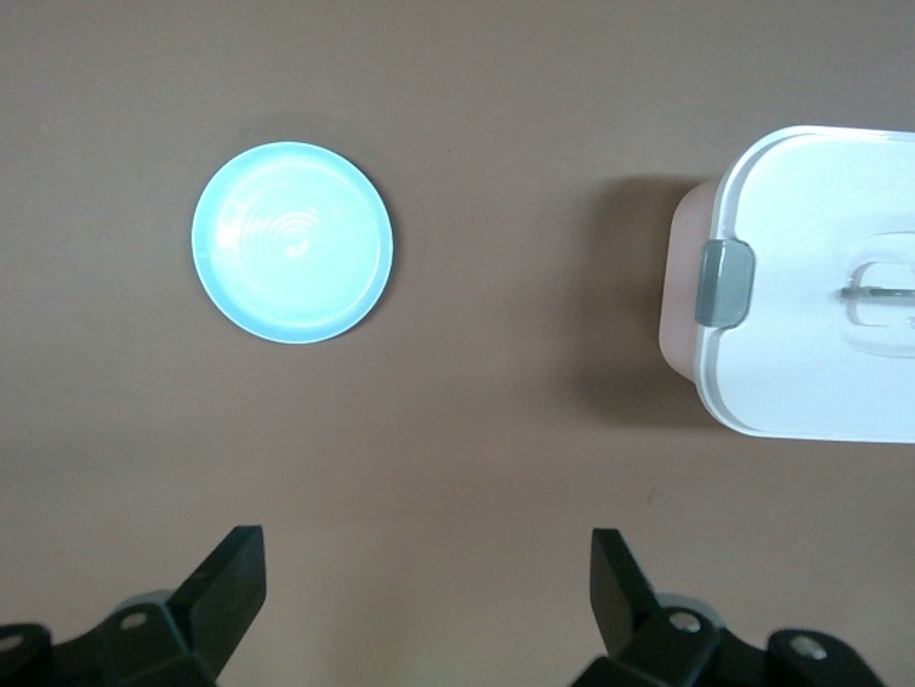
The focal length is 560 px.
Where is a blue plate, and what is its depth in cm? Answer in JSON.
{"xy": [290, 236], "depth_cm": 52.7}
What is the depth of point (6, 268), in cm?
51.9
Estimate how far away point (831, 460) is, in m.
0.616
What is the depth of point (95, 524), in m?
0.569
